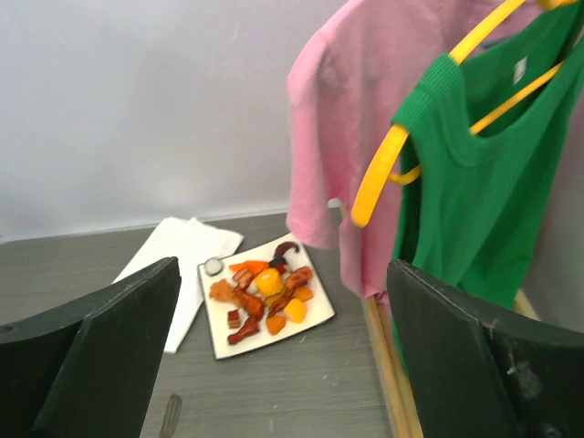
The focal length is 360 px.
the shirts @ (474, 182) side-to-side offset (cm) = right 15.8
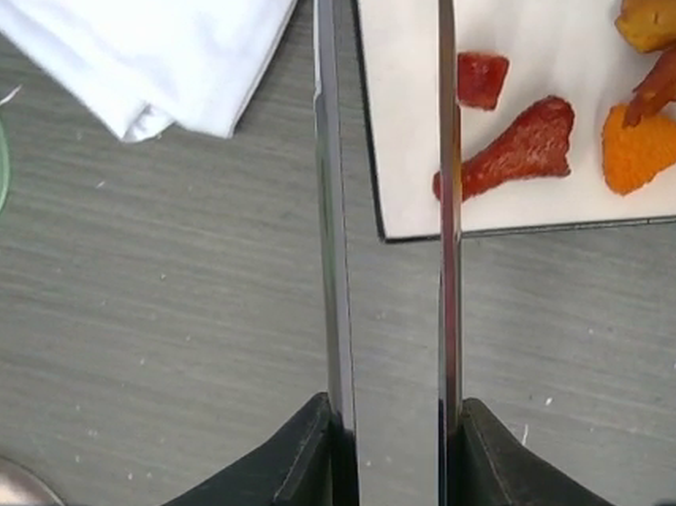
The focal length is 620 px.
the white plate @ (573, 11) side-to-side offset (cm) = right 6.9
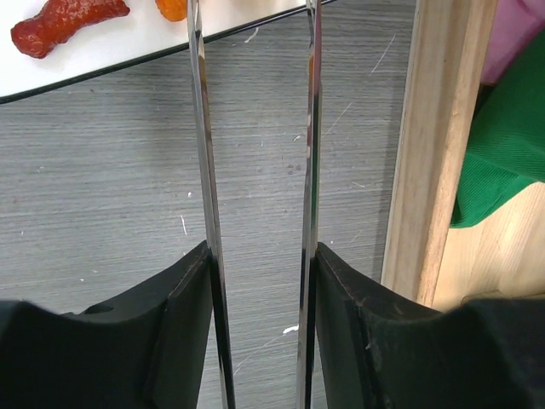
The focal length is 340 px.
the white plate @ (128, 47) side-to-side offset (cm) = left 7.3
